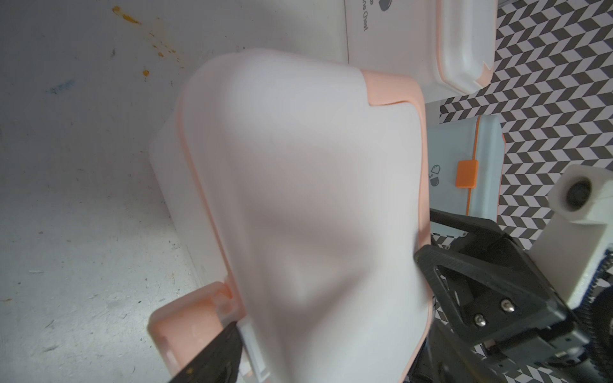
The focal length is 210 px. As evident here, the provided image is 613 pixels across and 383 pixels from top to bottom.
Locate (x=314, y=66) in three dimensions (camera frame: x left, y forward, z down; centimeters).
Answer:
(0.3, 8.6, -5.2)

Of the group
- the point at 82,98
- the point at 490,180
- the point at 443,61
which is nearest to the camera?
the point at 82,98

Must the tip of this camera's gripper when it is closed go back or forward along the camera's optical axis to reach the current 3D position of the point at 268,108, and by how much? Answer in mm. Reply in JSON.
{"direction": "back", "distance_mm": 23}

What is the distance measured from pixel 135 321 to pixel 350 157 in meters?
0.21

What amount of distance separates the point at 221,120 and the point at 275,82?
0.02 metres

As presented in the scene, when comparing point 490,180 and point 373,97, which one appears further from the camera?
point 490,180

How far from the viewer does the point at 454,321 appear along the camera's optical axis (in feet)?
0.51

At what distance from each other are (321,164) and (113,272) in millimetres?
184

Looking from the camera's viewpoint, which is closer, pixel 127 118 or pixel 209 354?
pixel 209 354

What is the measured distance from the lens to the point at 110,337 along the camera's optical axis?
162 mm

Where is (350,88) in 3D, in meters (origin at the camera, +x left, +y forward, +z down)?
(-0.013, 0.098, -0.049)

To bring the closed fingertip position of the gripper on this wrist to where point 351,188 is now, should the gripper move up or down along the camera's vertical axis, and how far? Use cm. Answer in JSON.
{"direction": "up", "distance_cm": 5.7}

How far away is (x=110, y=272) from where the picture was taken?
0.16 metres

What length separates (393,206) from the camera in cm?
13.2

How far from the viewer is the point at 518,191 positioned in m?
0.53

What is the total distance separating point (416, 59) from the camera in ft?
0.82

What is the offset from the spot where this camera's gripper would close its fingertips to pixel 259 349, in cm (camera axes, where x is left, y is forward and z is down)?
(2.8, -0.3, 0.9)

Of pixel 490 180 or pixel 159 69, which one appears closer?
pixel 159 69

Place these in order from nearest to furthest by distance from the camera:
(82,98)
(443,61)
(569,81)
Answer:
1. (82,98)
2. (443,61)
3. (569,81)

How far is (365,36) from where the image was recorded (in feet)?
0.96

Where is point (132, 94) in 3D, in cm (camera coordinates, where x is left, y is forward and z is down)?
(14.4, 16.2, -7.7)

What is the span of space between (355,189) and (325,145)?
2.7 centimetres

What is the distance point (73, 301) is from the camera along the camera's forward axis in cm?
14.8

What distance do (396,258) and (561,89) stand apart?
2.115ft

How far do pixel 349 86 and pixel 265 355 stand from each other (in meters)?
0.12

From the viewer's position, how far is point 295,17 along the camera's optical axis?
0.861 ft

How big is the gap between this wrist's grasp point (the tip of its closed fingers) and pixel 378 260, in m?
0.05
